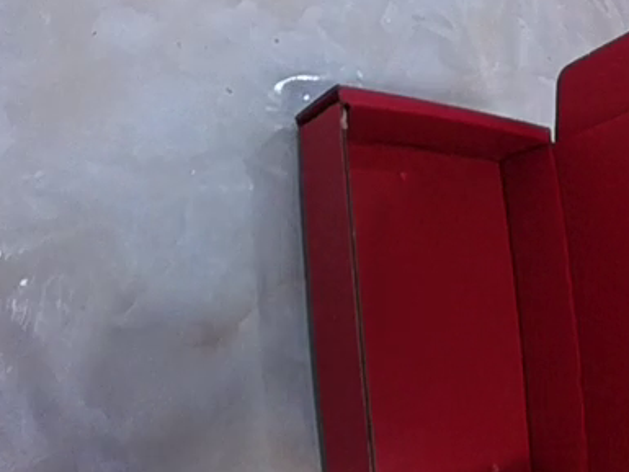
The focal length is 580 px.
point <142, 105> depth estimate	145 mm
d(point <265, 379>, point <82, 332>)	48 mm
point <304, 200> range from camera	156 mm
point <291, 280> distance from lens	155 mm
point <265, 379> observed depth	146 mm
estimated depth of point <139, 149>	143 mm
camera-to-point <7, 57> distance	132 mm
